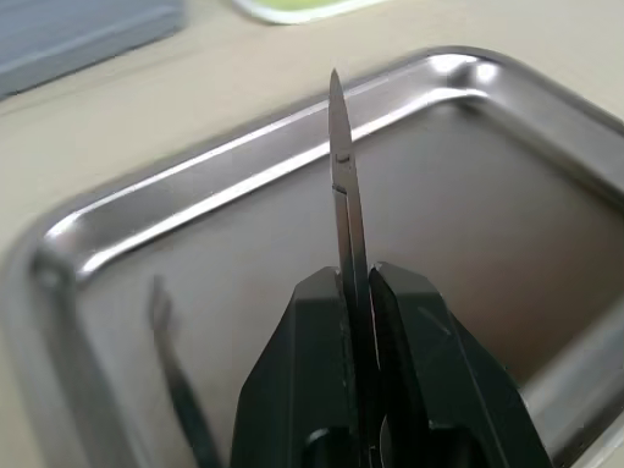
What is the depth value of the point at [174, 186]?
Around 0.252 metres.
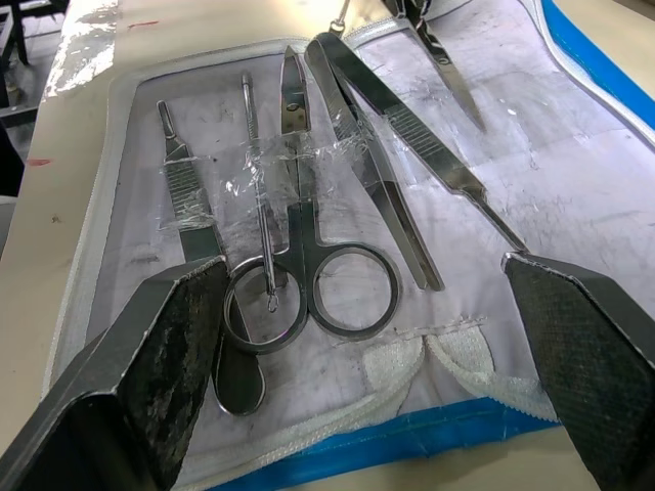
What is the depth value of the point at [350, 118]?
Around 0.129 metres.
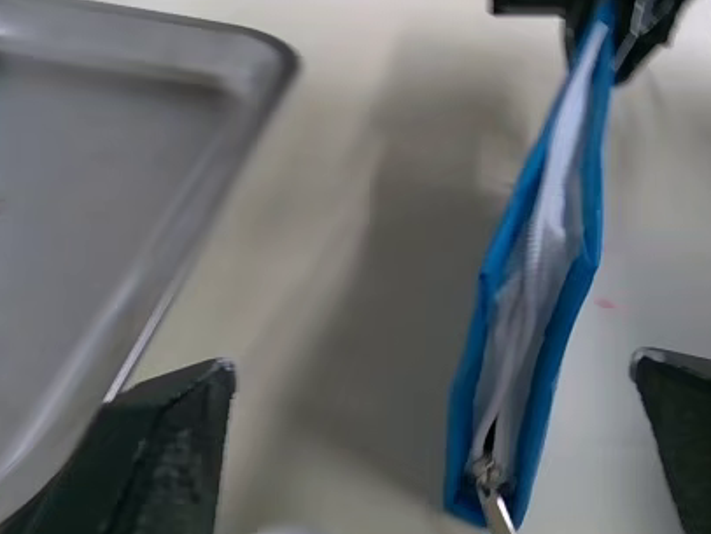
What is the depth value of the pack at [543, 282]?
Around 0.137 metres.
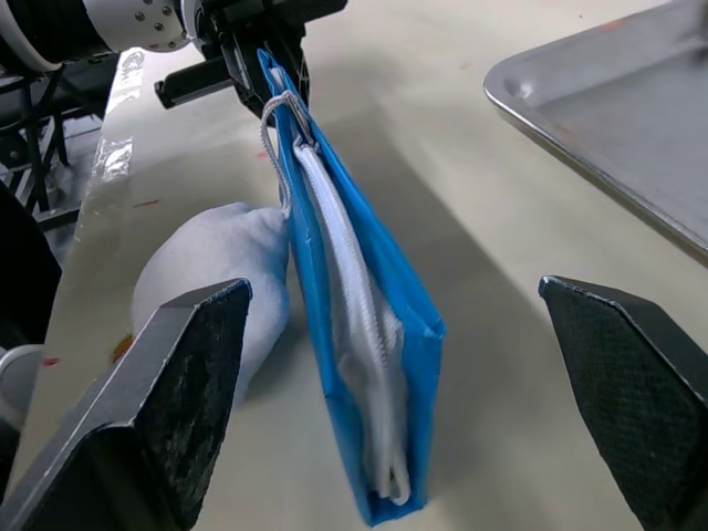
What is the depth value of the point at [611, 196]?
Around 0.201 metres.
